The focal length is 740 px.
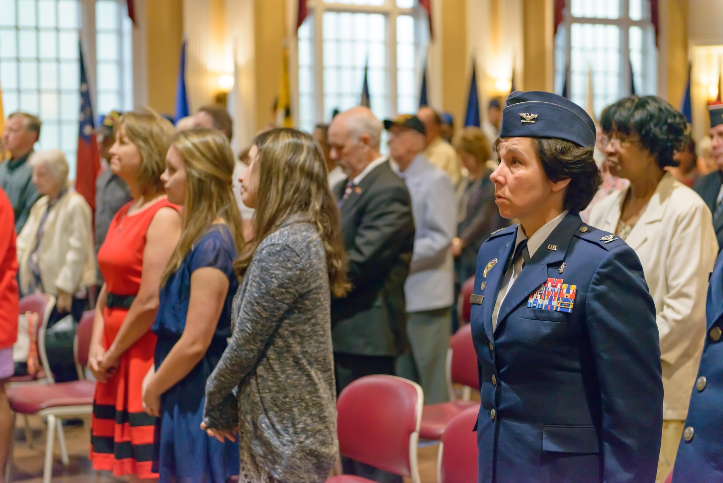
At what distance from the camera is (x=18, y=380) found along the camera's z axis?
4.07 m

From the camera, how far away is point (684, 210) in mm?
2191

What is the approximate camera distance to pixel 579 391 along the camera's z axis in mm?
1416

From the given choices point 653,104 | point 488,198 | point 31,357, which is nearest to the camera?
point 653,104

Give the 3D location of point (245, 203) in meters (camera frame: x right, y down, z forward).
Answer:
(-0.32, -0.11, 2.05)

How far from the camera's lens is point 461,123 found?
1045cm

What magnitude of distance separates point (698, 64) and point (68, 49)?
343 inches

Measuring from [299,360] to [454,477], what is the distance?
26.3 inches

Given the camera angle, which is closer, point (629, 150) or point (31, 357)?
point (629, 150)

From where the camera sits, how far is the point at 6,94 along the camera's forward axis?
9031mm

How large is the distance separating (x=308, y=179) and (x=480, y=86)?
878 cm

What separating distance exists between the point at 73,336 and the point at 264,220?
2.67 metres

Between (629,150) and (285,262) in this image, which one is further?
(629,150)

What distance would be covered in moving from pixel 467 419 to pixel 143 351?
1.12 m

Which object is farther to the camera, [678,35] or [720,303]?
[678,35]

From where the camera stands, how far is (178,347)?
2.19 metres

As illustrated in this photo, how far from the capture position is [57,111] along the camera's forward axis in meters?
9.26

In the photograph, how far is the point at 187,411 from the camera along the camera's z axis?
2.22 m

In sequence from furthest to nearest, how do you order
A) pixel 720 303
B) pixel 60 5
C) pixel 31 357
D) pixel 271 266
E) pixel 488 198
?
pixel 60 5 → pixel 488 198 → pixel 31 357 → pixel 271 266 → pixel 720 303

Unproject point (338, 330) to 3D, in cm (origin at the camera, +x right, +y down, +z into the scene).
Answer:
(-9, 36, 295)

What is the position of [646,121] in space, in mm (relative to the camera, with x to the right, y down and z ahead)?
(844, -354, 2178)

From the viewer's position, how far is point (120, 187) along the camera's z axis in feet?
16.1

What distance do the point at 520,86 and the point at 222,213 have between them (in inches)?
334
